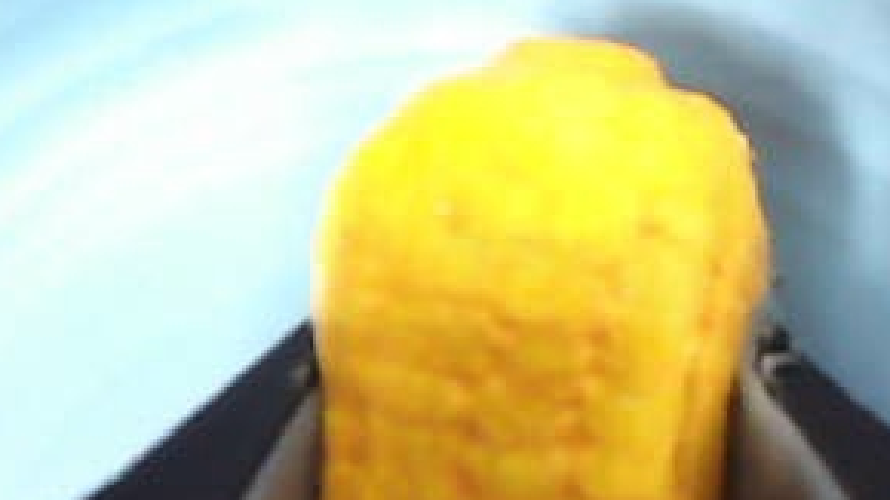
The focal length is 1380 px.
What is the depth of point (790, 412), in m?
0.109
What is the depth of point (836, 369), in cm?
13.6
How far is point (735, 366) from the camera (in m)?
0.115
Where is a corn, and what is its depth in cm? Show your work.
Pixel: (544, 243)
Edge pixels: (327, 427), (722, 448)
Size in the image = √((722 - 327)² + (448 - 427)²) = 396 px
Physical size ≈ 3.2 cm
Depth = focal length · physical size / size in the image = 1380 · 3.2 / 396 = 11.2 cm
